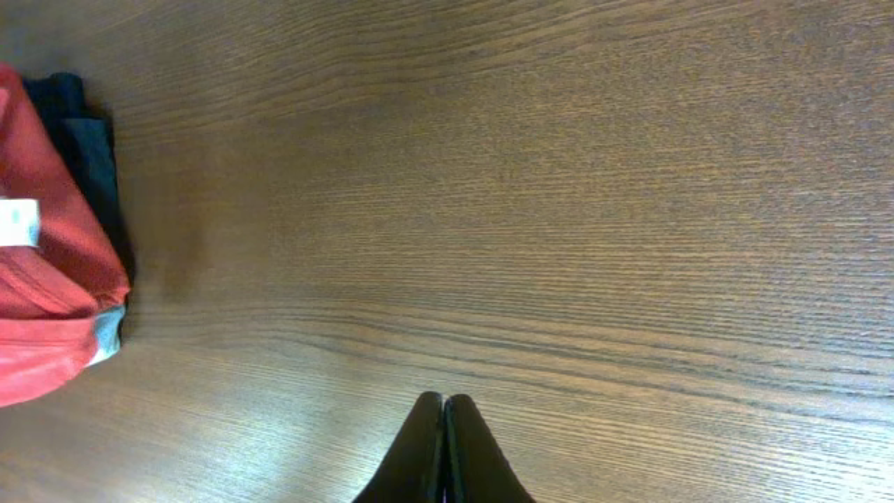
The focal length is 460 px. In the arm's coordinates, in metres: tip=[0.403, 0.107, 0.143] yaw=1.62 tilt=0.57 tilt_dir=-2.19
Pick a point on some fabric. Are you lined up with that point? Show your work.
Fabric: at (63, 278)
Spot straight below the gripper: (578, 296)
Offset right in the image ≈ -0.340 m
Offset up in the image ≈ -0.005 m (as if seen from straight overhead; perspective puts the point's pixel above the landing spot)
Image right, in the arm's axes = (cos(yaw), sin(yaw)) = (cos(1.62), sin(1.62)) = (-0.049, 0.999)
Image up, in the arm's axes = (-sin(yaw), cos(yaw)) = (-0.999, -0.049)
Move = offset right × image right + offset up × image up = -0.340 × (-0.049, 0.999) + (-0.005) × (-0.999, -0.049) = (0.022, -0.339) m
Goal = tip + move = (0.403, 0.107) + (0.022, -0.339) = (0.425, -0.232) m
Length of the move = √(0.022² + (-0.339)²) = 0.340 m
Lined up (within 0.02 m)? 0.340 ≥ 0.02, so no
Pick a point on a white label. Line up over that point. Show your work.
White label: at (23, 235)
Spot straight below the gripper: (578, 296)
Offset right in the image ≈ -0.341 m
Offset up in the image ≈ 0.026 m
Image right, in the arm's axes = (cos(yaw), sin(yaw)) = (cos(1.62), sin(1.62)) = (-0.049, 0.999)
Image up, in the arm's axes = (-sin(yaw), cos(yaw)) = (-0.999, -0.049)
Move = offset right × image right + offset up × image up = -0.341 × (-0.049, 0.999) + 0.026 × (-0.999, -0.049) = (-0.009, -0.342) m
Goal = tip + move = (0.403, 0.107) + (-0.009, -0.342) = (0.394, -0.235) m
Length of the move = √((-0.009)² + (-0.342)²) = 0.342 m
Lined up before moving (within 0.02 m)? 0.342 ≥ 0.02, so no
